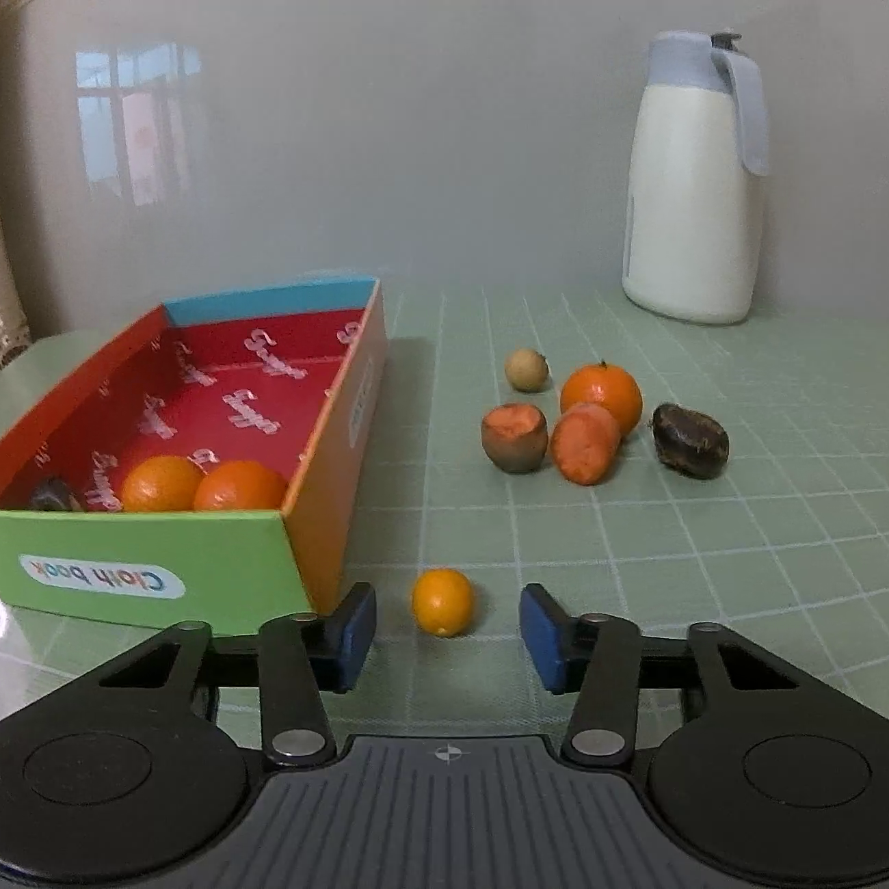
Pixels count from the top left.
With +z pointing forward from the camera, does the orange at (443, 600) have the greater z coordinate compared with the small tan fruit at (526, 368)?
no
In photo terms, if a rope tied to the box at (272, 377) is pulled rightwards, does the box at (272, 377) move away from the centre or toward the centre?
toward the centre
